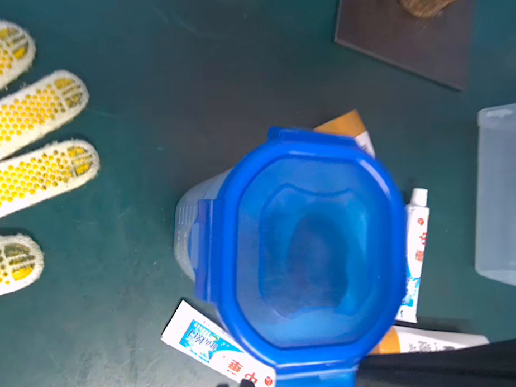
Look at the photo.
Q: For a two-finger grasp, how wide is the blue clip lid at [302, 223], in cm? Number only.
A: 8.1
